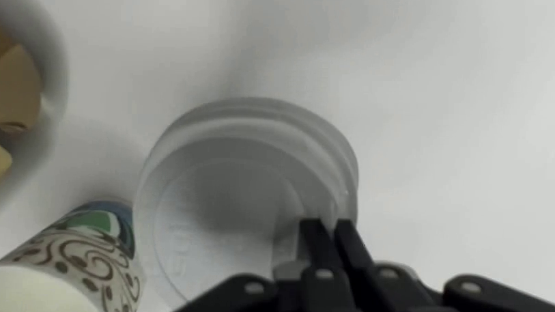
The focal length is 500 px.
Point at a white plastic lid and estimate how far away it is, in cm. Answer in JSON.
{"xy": [226, 188], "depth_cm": 16.5}
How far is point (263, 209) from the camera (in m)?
0.166
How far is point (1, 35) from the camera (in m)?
0.238
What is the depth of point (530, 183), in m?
0.286
